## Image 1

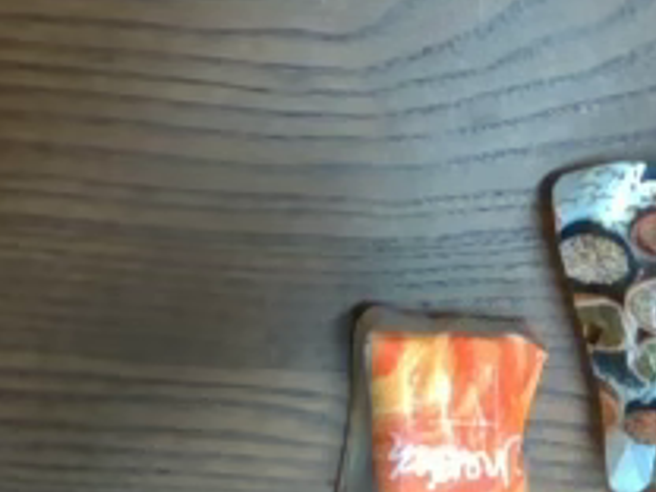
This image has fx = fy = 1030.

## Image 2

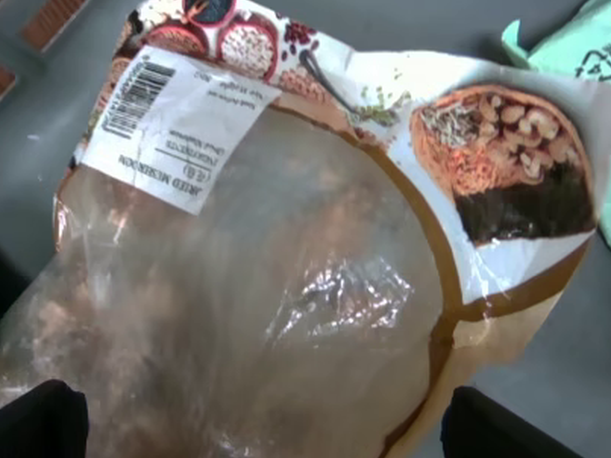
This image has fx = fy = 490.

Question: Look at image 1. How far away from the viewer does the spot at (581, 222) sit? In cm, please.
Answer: 28.4 cm.

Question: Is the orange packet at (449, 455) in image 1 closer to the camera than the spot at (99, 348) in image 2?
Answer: No.

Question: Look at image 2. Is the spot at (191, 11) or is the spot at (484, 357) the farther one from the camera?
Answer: The spot at (191, 11).

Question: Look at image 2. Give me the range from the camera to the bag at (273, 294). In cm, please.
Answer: 11.2 cm.

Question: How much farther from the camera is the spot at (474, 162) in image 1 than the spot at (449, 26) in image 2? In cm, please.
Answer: 13.6 cm.

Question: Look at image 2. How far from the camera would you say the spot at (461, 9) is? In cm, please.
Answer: 16.0 cm.

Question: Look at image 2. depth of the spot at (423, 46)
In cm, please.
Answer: 16.0 cm.

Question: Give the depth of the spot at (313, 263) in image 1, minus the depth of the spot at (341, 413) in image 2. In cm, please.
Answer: 19.0 cm.

